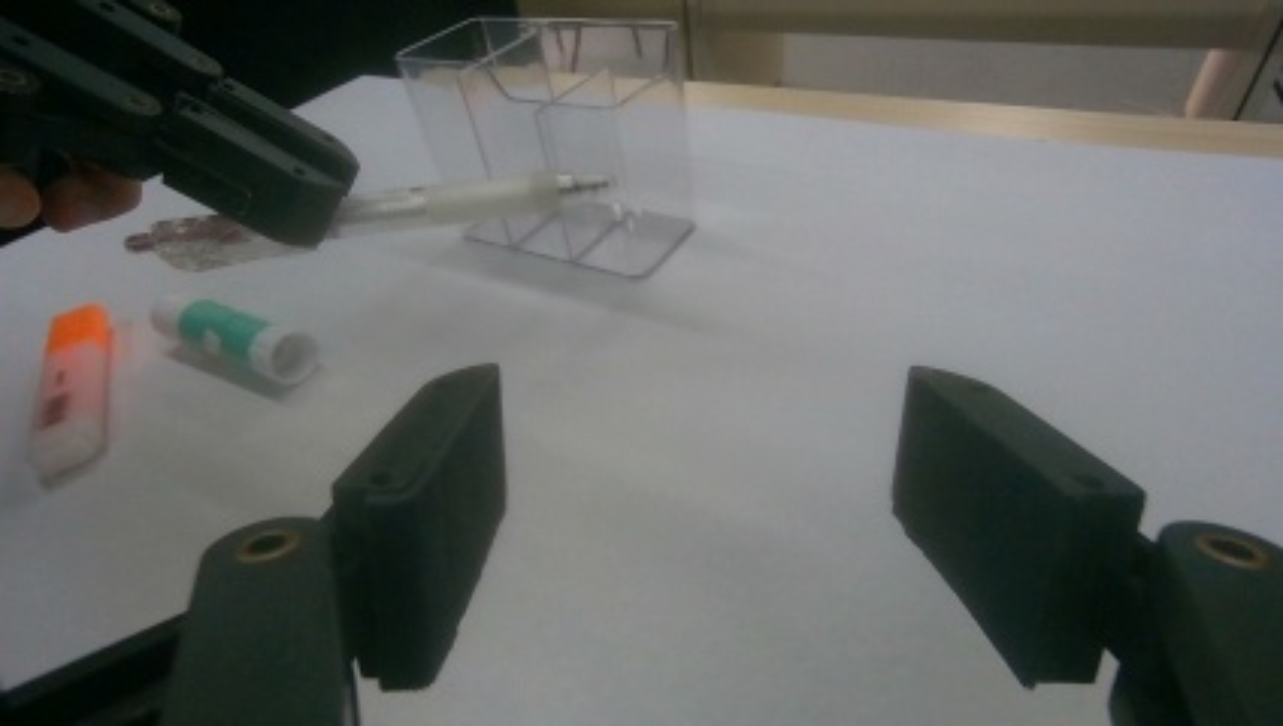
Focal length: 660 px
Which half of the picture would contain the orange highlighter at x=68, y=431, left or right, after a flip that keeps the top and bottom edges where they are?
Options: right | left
right
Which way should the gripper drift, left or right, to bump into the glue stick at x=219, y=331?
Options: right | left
left
